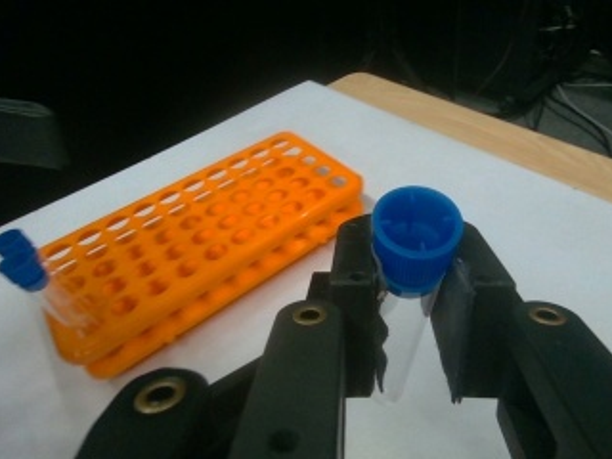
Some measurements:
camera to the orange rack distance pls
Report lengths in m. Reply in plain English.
The orange rack sits 0.298 meters from the camera.
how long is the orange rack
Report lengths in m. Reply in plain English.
Physically, the orange rack is about 0.240 meters in length.
